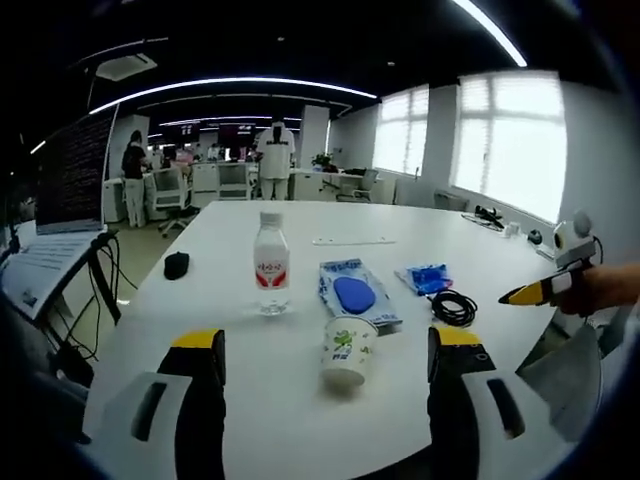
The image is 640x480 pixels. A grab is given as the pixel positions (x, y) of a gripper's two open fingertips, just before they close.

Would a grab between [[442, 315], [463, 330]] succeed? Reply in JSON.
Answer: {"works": false, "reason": "finger_hits_object"}

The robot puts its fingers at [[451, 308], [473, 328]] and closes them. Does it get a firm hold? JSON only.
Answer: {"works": true}

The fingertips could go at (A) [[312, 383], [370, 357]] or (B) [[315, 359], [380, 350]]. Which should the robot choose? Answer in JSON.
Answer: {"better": "B", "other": "slips"}

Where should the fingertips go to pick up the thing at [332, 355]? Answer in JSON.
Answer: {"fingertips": [[314, 346], [380, 357]]}

